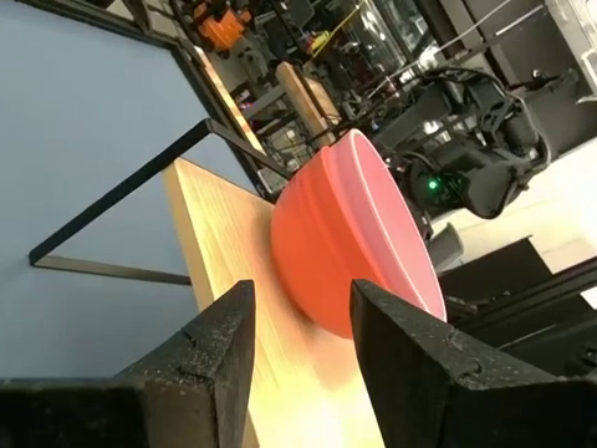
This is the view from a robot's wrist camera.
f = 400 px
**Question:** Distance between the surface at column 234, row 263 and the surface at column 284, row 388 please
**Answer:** My estimate is 8.2 cm.

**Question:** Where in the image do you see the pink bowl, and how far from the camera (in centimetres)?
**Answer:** column 363, row 237, 24.3 cm

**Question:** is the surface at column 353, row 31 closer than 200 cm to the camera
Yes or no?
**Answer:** no

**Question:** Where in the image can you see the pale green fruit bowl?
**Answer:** I can't find the pale green fruit bowl in this picture.

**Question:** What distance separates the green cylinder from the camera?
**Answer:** I can't spot any green cylinder.

